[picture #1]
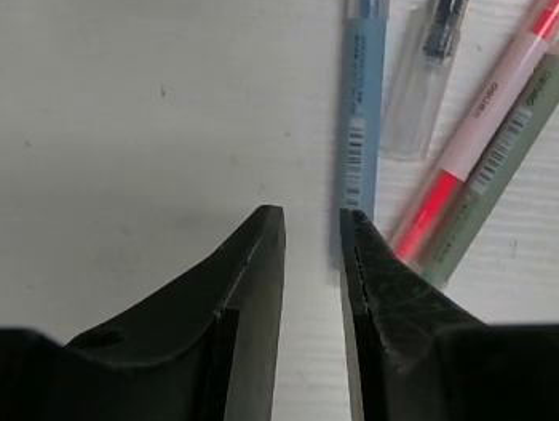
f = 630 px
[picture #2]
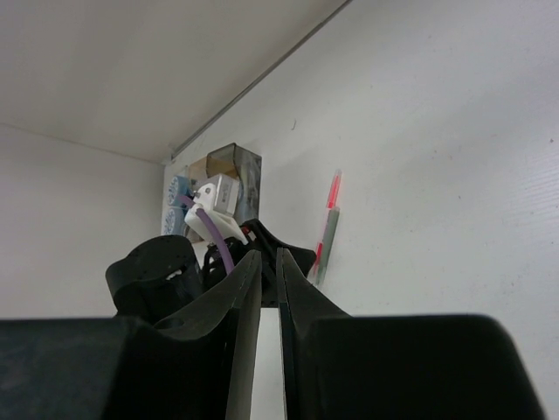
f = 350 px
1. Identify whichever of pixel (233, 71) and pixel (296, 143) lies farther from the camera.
The more distant is pixel (233, 71).
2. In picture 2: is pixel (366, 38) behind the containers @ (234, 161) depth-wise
no
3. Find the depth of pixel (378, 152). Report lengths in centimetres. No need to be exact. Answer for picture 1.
Around 19 cm.
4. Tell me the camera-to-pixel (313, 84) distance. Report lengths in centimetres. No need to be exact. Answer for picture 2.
That's 55 cm.
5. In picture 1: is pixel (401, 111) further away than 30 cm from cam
no
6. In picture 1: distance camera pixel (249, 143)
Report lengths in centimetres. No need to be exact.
Close to 19 cm.
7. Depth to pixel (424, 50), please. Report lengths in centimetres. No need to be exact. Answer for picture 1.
It's 18 cm away.
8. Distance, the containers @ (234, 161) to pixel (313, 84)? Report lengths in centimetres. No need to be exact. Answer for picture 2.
Around 18 cm, point to point.
